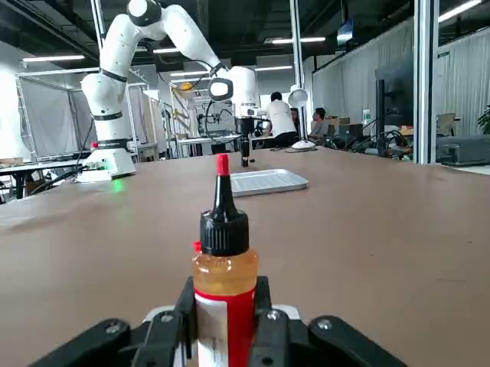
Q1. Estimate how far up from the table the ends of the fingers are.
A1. Around 2.6 inches.

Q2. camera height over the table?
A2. Around 5.8 inches.

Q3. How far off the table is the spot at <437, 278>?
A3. Around 0.0 inches.

